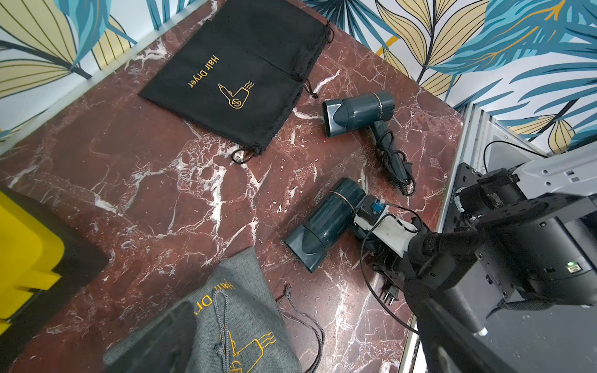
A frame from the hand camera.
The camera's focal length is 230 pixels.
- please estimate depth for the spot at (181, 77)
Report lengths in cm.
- approx. 44.6cm
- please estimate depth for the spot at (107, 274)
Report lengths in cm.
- approx. 34.2cm
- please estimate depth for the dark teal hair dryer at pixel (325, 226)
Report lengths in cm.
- approx. 37.4cm
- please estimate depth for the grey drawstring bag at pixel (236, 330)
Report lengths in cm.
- approx. 29.5cm
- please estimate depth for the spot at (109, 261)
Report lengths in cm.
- approx. 34.3cm
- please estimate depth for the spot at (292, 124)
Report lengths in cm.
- approx. 48.8cm
